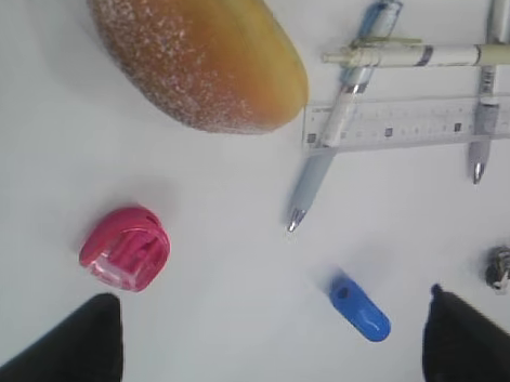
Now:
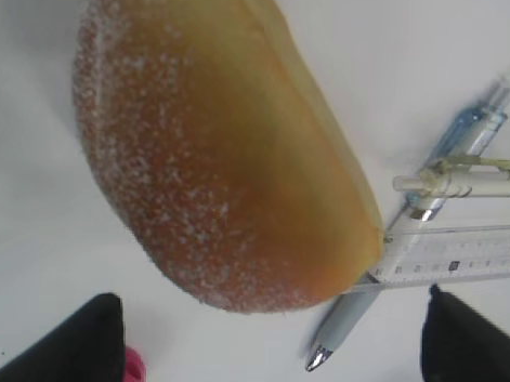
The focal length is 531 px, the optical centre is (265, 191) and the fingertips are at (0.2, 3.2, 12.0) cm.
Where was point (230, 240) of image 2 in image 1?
[189, 55]
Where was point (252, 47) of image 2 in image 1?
out of view
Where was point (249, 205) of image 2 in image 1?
[198, 30]
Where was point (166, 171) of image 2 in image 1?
[142, 9]
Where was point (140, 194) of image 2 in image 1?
[129, 27]
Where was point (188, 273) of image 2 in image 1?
[167, 80]
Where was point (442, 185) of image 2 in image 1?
[357, 56]
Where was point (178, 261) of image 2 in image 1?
[159, 71]
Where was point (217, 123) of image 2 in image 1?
out of view
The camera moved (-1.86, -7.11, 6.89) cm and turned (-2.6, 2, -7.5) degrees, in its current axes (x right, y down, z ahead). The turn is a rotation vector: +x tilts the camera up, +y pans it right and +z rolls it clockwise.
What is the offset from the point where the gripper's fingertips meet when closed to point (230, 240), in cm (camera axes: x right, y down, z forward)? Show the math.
Match in image 1: (189, 55)
Lens distortion: small
With the camera's turn undone = (189, 55) rotated by (2.6, -2, 7.5) degrees = (189, 18)
Parallax in y = 18 - 240 = -222 px
Pixels from centre = 18 - 191 = -173 px
Depth = (focal length × move down - pixels from centre × move ahead) / parallax = (531 × (-7.11) - (-173) × 6.89) / (-222) = (-3775.41 - (-1191.97)) / (-222) = -2583.44 / (-222) = 11.6 cm
Right of the camera = (x - centre x) × depth / focal length = (230 - 265) × 11.6 / 531 = -0.8 cm
Down from the camera = (y - centre y) × depth / focal length = (240 - 191) × 11.6 / 531 = 1.1 cm
Offset = (right, down, depth) - fingertips = (-0.8, 1.1, 11.6) - (0.2, 3.2, 12.0) = (-1.0, -2.1, -0.4) cm
Between the fingers? no
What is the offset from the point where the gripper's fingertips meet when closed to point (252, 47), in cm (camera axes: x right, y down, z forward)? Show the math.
Match in image 1: out of view, so can't triangulate
Estimated depth ≈ 11.1 cm
Right of the camera = (x - centre x) × depth / focal length = (252 - 265) × 11.1 / 531 = -0.3 cm
Down from the camera = (y - centre y) × depth / focal length = (47 - 191) × 11.1 / 531 = -3.0 cm
Offset = (right, down, depth) - fingertips = (-0.3, -3.0, 11.1) - (0.2, 3.2, 12.0) = (-0.5, -6.2, -0.9) cm
Between the fingers? no
